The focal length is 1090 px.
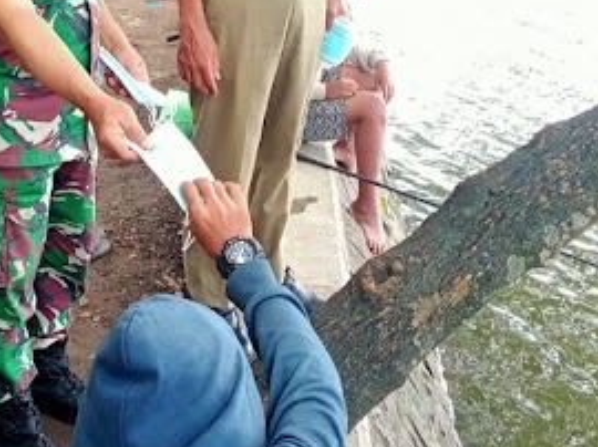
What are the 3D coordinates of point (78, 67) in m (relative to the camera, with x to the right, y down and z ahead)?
(-0.43, -0.31, 2.11)

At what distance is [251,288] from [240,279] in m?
0.03

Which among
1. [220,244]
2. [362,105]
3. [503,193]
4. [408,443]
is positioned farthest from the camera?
[362,105]

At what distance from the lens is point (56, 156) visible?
2.48 m

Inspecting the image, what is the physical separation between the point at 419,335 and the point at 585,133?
21.4 inches

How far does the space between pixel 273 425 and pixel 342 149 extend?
11.8ft

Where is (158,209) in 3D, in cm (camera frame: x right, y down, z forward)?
(-58, -6, 454)

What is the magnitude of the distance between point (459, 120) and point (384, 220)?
105 inches

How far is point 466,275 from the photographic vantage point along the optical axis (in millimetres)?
2376

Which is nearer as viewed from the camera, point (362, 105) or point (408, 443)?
point (408, 443)

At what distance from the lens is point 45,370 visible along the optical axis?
294cm

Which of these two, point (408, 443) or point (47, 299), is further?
point (408, 443)

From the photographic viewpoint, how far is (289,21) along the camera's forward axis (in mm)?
3180

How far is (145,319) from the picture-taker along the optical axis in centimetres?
130

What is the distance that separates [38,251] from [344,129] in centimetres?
244

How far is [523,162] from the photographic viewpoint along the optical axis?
238 centimetres

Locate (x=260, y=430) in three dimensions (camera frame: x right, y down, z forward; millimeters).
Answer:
(-53, 265, 1448)

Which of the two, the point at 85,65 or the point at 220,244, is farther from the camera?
the point at 85,65

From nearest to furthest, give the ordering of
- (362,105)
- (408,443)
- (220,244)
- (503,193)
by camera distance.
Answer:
(220,244) → (503,193) → (408,443) → (362,105)

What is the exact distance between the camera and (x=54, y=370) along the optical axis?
2.95 m

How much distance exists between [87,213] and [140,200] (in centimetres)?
194

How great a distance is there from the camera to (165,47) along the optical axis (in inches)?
279

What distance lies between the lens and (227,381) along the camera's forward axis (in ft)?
4.37
